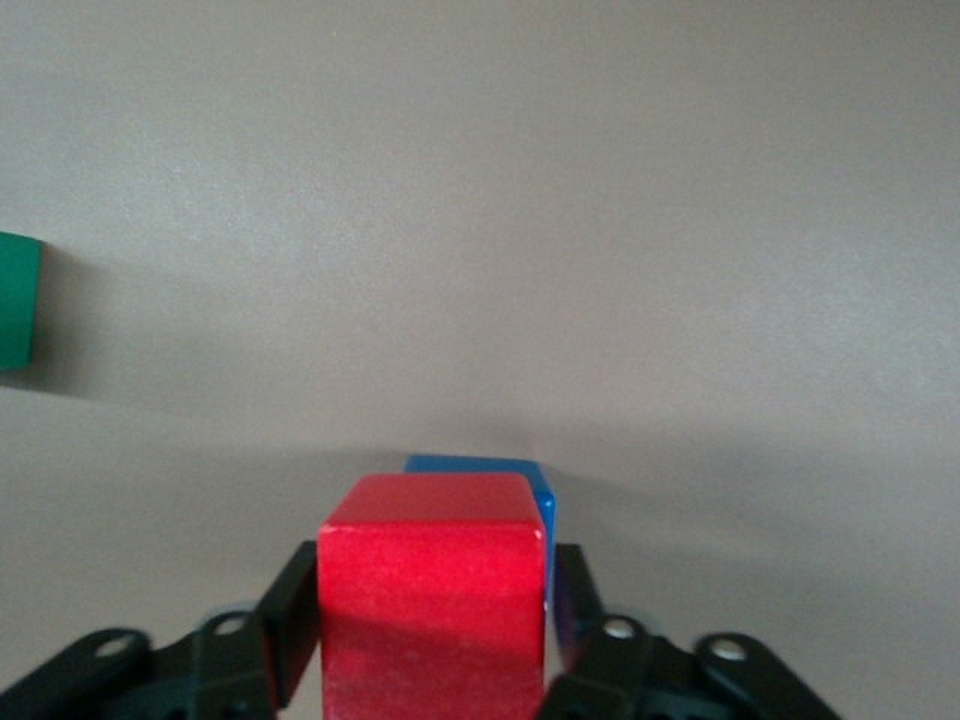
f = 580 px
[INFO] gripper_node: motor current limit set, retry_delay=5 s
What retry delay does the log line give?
5 s
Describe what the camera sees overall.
A black gripper is at the bottom of the view, with a red block between its two fingers and a blue block partly hidden behind it. A green block is cut off by the left edge. The rest of the view is a plain, greyish surface with soft shadows.
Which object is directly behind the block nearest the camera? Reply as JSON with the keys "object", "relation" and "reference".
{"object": "blue block", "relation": "behind", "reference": "red block"}
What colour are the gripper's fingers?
The gripper's fingers are black.
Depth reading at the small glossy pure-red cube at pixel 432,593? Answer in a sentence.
It's roughly 12.6 centimetres from the lens.
